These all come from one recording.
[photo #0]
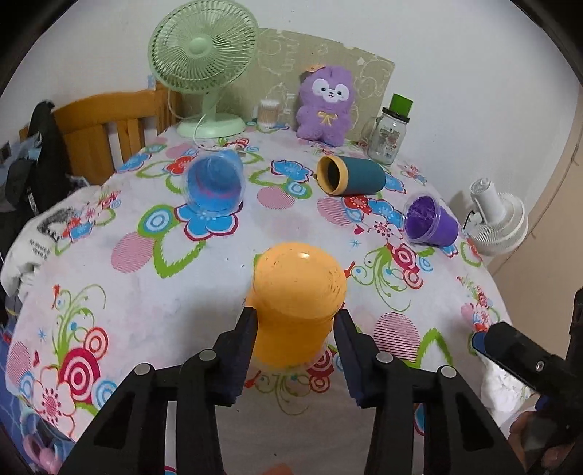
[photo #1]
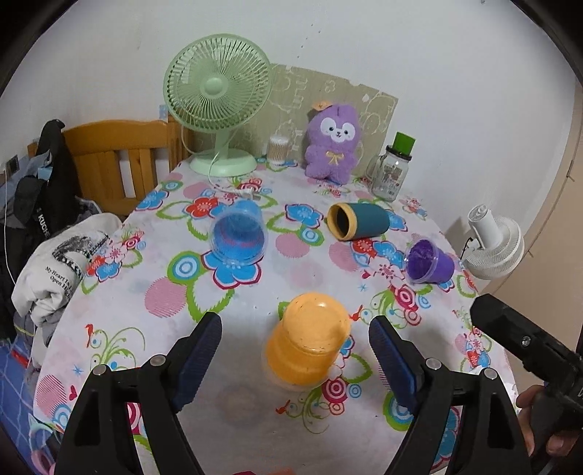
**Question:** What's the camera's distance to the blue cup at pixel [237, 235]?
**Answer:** It's about 32.7 centimeters away.

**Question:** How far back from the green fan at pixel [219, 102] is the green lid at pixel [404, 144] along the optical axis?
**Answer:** It's 12.0 centimeters deeper.

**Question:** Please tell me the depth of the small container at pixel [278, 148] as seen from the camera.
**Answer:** It's 55.4 centimeters away.

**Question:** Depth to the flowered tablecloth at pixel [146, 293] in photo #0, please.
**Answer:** Close to 17.3 centimeters.

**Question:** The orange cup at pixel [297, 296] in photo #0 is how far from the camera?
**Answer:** It's 11.2 centimeters away.

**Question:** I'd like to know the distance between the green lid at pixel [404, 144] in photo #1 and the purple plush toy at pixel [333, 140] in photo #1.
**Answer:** Around 17.8 centimeters, point to point.

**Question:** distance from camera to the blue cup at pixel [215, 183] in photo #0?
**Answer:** The camera is 28.5 centimeters from the blue cup at pixel [215, 183] in photo #0.

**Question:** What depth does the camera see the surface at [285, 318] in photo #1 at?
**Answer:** 16.0 centimeters.

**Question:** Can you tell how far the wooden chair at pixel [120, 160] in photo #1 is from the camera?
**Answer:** Roughly 55.2 centimeters from the viewpoint.

